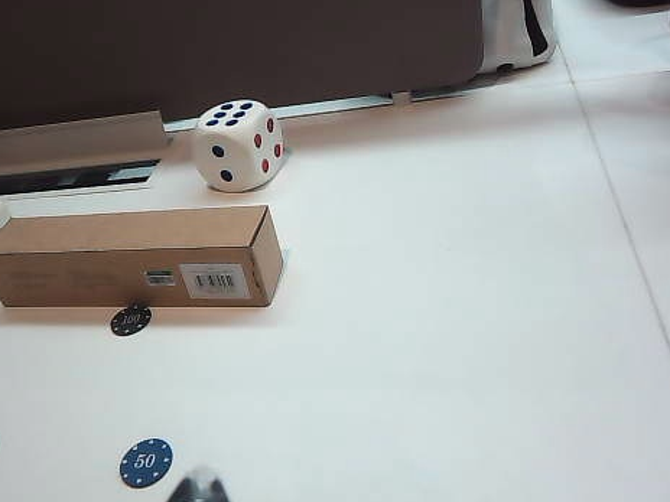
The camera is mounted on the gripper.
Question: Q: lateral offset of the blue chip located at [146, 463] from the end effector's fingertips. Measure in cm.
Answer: Should be 7.9 centimeters left.

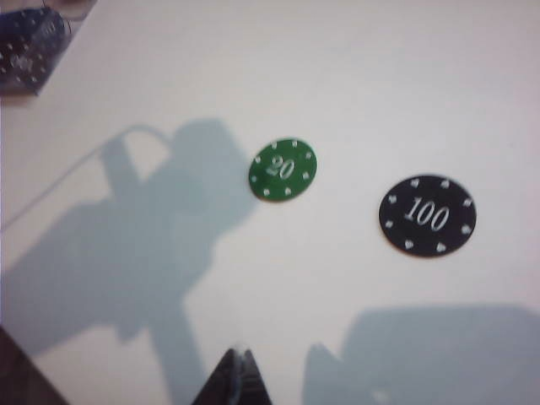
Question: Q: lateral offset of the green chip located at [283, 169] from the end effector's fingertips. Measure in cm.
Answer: Should be 1.1 centimeters right.

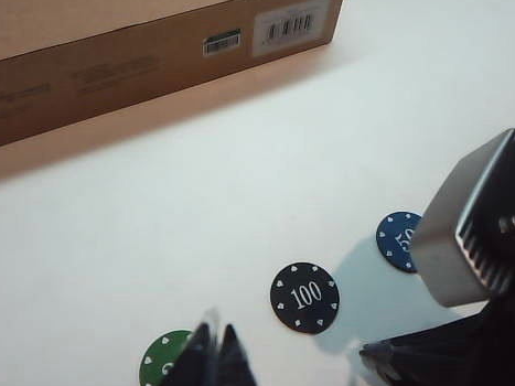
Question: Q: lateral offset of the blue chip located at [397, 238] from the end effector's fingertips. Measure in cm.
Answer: Should be 8.9 centimeters right.

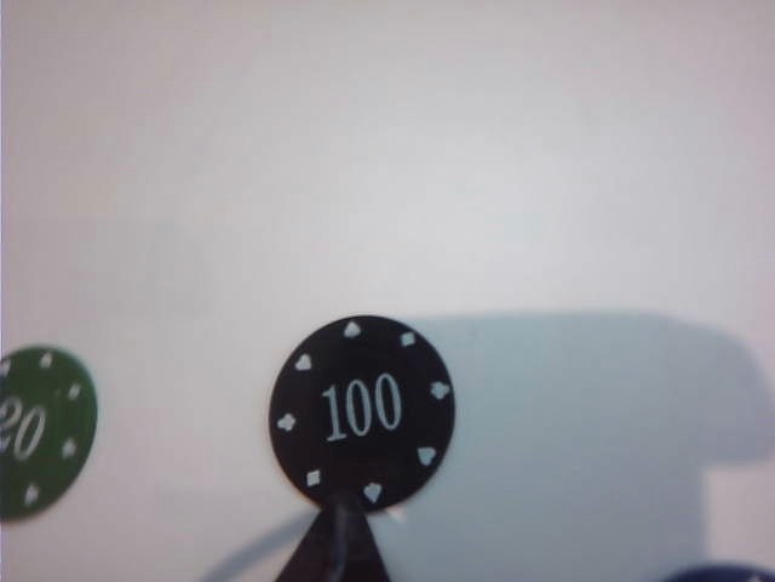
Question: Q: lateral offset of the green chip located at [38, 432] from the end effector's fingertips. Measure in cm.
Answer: Should be 7.3 centimeters left.

